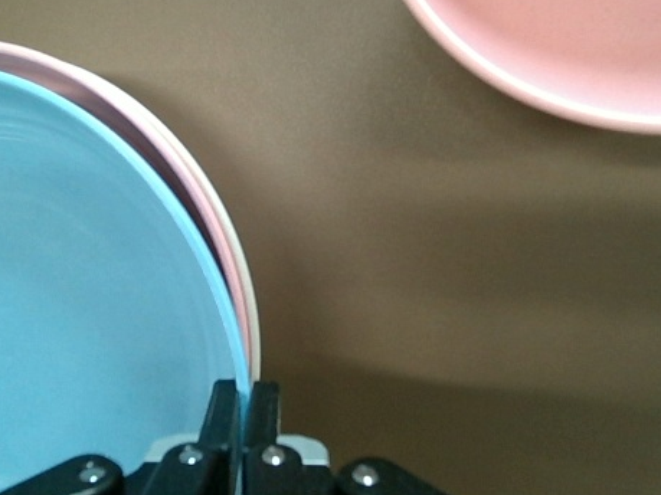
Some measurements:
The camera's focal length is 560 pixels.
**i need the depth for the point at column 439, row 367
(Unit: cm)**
19.0

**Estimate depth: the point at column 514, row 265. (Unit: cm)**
18.0

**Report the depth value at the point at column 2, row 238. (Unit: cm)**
18.7

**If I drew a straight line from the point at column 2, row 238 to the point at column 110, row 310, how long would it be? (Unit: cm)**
4.8

